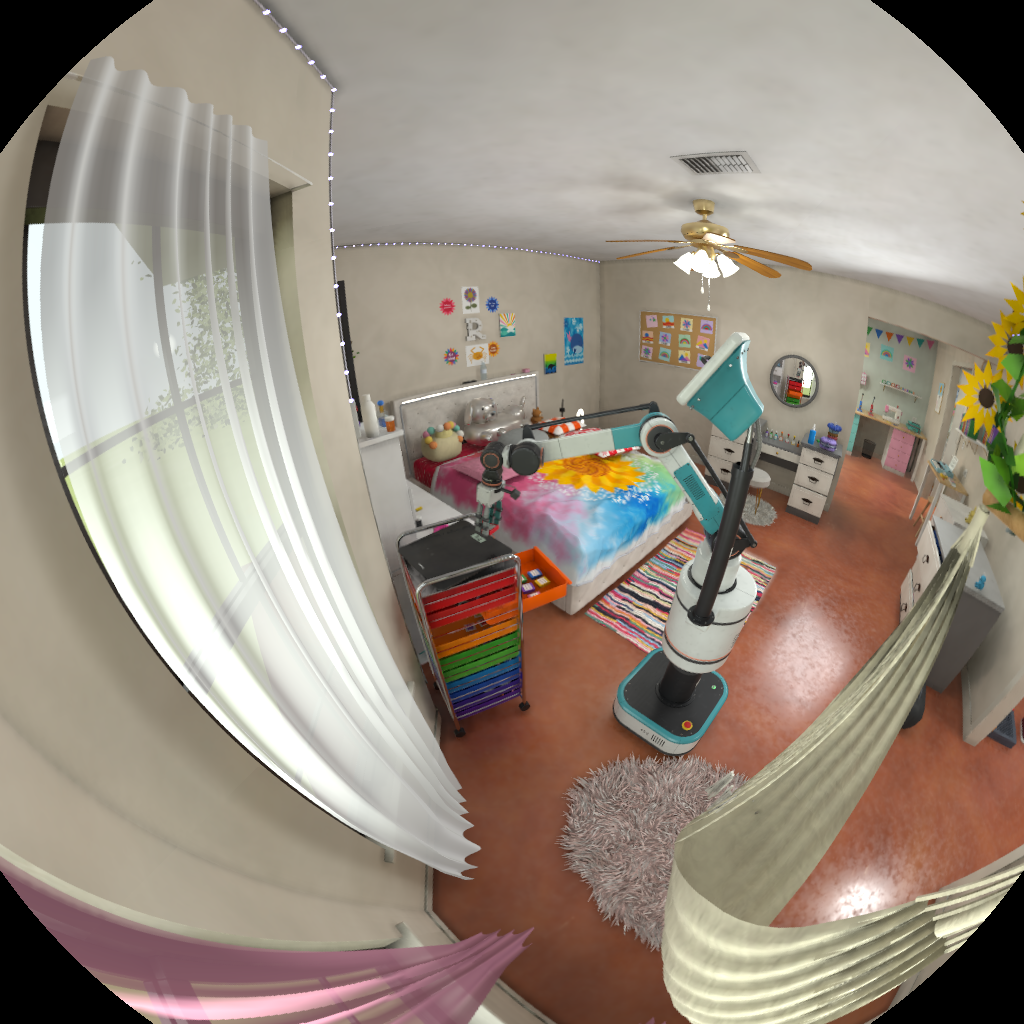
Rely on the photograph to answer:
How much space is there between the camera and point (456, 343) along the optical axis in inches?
129.10

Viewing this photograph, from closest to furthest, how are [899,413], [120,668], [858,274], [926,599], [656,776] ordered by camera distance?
[120,668]
[926,599]
[656,776]
[858,274]
[899,413]

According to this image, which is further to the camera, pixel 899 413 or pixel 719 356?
pixel 899 413

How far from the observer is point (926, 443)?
3.298m

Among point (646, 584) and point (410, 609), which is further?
point (646, 584)

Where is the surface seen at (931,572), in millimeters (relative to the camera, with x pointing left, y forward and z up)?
(-2610, 1260, -376)

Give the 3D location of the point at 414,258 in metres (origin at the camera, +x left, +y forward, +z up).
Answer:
(0.838, 2.657, 2.179)

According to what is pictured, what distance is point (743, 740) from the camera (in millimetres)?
1343

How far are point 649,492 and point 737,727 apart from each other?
1614mm

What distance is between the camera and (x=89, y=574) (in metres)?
0.182

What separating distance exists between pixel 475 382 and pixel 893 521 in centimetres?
504.6

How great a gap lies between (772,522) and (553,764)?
2.956 meters

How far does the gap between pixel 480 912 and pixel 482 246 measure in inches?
180.85

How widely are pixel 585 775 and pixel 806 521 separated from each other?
10.621ft

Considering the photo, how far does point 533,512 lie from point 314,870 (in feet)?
6.698

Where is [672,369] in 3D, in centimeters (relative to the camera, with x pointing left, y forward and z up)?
(-191.6, 400.0, 170.1)

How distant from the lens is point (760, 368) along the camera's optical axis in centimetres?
317.4

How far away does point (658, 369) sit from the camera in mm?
4143

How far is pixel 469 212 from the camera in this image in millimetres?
1914

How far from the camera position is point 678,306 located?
141.24 inches

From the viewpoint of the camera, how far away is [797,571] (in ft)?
7.717

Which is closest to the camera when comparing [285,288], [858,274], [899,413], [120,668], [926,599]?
[120,668]

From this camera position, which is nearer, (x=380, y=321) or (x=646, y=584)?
(x=646, y=584)
